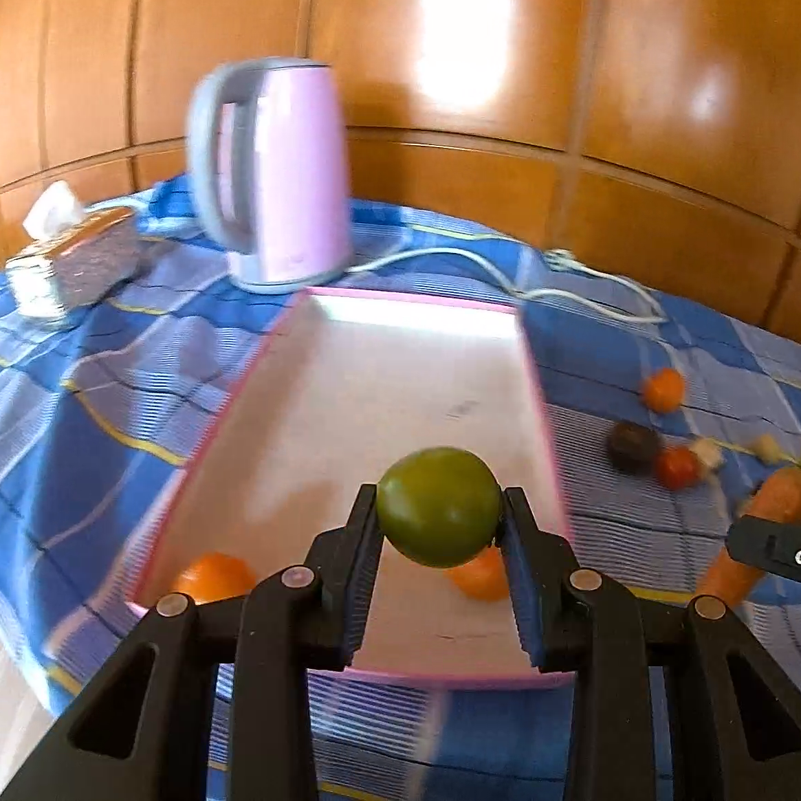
Vertical direction of the green fruit at (440, 506) from the pink tray at (416, 313) in the frame: down
the pink tray at (416, 313) is the destination; in depth from the camera, the green fruit at (440, 506) goes farther
